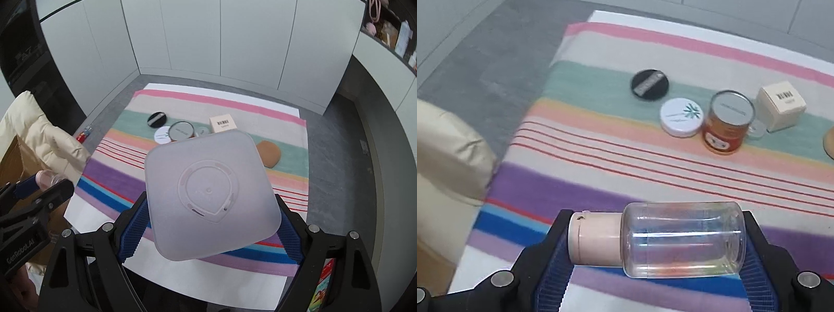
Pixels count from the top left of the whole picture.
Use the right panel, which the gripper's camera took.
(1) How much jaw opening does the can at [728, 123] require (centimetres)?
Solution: 5.2 centimetres
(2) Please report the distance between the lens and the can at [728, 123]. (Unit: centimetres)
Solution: 34.8 centimetres
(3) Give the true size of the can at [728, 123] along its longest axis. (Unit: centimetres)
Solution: 7.8 centimetres
